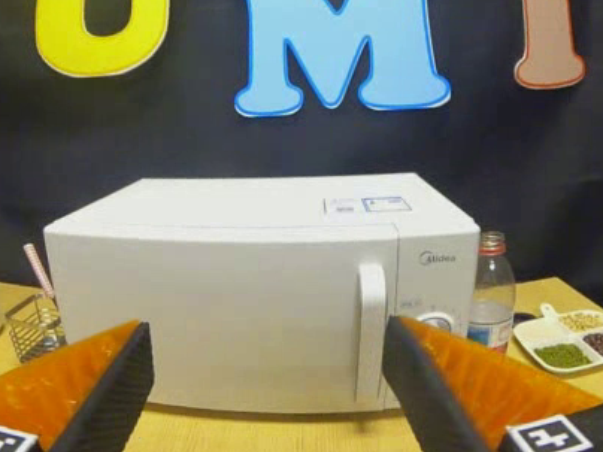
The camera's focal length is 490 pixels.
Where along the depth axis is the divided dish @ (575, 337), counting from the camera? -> 54.3 cm
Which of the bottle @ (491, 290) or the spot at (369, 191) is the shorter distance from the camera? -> the bottle @ (491, 290)
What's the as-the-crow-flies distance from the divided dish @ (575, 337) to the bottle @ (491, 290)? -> 22.4 cm
